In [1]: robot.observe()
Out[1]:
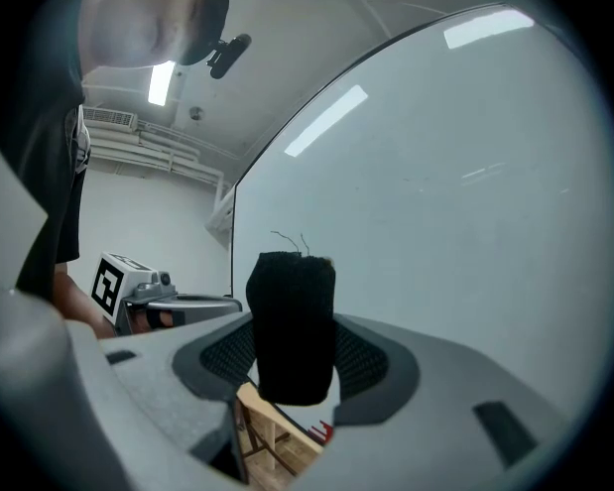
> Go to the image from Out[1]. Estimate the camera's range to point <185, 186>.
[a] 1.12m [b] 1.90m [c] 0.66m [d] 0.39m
b
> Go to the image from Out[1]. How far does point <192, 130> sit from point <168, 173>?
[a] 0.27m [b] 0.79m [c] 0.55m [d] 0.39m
b
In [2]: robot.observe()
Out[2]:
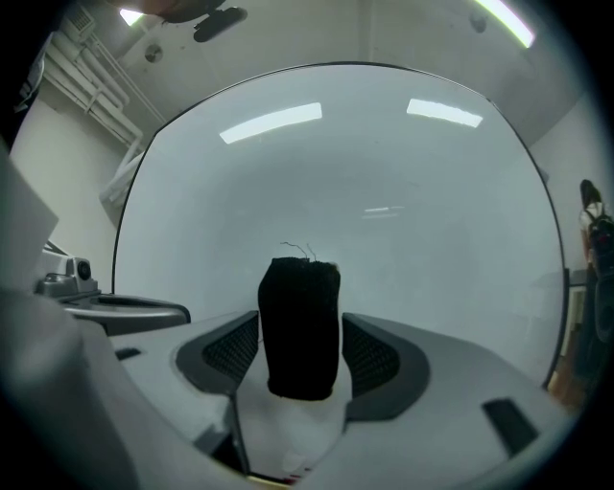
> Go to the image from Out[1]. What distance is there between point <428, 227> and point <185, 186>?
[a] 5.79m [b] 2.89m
b
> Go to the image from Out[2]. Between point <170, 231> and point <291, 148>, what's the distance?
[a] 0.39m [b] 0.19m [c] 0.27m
c
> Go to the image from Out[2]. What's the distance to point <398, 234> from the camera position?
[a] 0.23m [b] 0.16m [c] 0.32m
b
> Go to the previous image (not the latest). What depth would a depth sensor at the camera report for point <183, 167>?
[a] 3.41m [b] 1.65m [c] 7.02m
b
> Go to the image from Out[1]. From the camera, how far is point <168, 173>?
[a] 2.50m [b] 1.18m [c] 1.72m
c
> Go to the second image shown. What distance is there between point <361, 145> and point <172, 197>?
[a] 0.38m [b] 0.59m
a
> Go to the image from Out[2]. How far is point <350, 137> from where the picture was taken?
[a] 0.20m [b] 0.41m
a
